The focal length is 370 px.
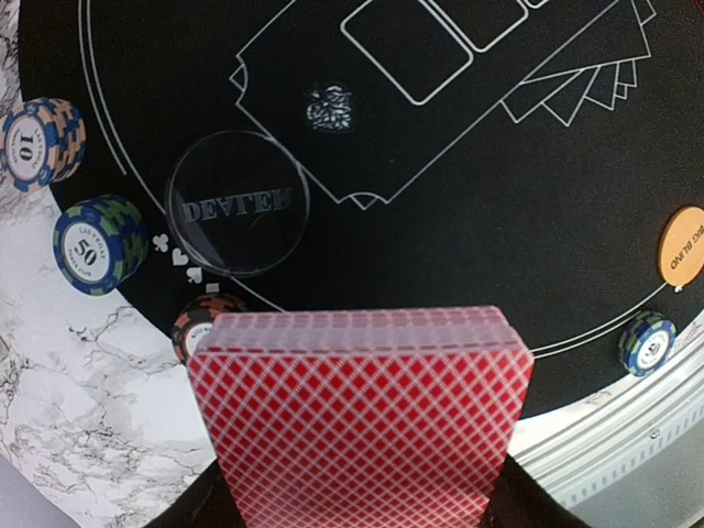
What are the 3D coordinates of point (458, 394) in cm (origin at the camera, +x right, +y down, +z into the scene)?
(1.8, 2.2, 6.4)

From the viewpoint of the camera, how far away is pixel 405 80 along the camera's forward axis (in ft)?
0.432

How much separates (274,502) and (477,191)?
0.443ft

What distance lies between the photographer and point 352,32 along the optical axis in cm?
12.4

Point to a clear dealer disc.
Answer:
[237,202]

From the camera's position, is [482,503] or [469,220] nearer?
[482,503]

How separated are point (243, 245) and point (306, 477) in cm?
10.0

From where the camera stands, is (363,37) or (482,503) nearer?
(482,503)

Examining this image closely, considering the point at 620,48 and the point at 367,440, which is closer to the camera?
the point at 367,440

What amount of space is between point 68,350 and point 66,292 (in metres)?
0.042

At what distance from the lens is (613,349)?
0.184 m

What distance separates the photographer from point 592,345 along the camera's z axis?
182mm

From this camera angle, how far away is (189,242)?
0.474ft

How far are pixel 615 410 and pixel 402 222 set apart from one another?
21.4 centimetres

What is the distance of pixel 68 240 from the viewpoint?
0.124 meters

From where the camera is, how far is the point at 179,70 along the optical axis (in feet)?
0.410

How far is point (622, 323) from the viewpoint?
0.585ft

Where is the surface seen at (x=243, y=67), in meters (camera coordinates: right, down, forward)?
(-0.045, -0.080, 0.127)
